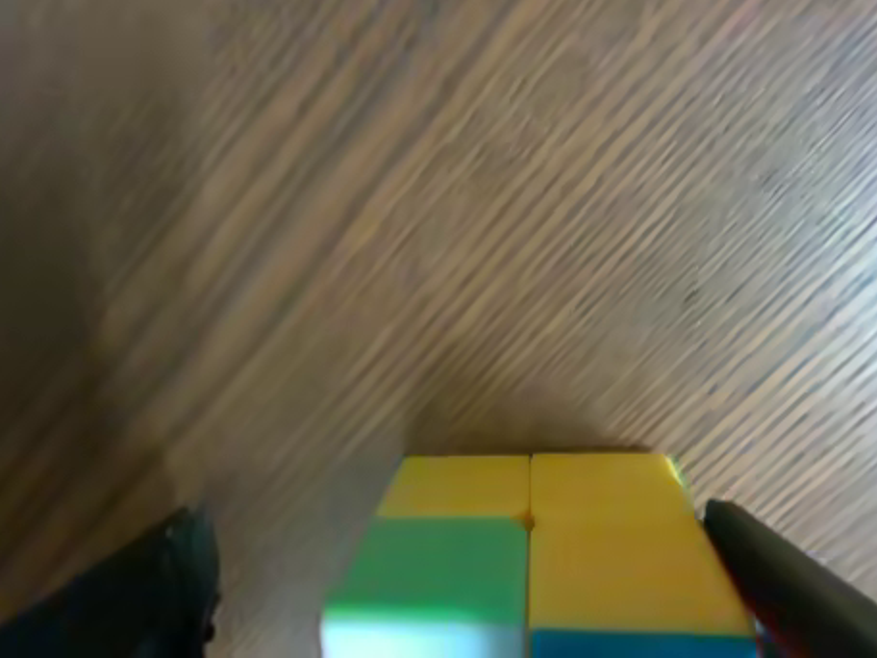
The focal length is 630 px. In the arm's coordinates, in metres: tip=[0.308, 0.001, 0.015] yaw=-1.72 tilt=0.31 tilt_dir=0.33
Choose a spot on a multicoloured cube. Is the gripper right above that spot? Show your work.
Multicoloured cube: at (604, 541)
Where the gripper would land: (441, 538)
Offset right in the picture ≈ 0.023 m
Offset up in the picture ≈ 0.007 m
Picture right, in the arm's axes = (cos(yaw), sin(yaw)) = (cos(-1.72), sin(-1.72)) = (-0.149, -0.989)
Picture up, in the arm's axes = (-sin(yaw), cos(yaw)) = (0.989, -0.149)
Move = offset right · picture right + offset up · picture up = 0.023 · (-0.149, -0.989) + 0.007 · (0.989, -0.149) = (0.003, -0.024) m
Goal = tip + move = (0.308, 0.001) + (0.003, -0.024) = (0.311, -0.023) m
Distance to move = √(0.003² + (-0.024)²) = 0.024 m
Lined up (within 0.02 m)? 0.024 ≥ 0.02, so no
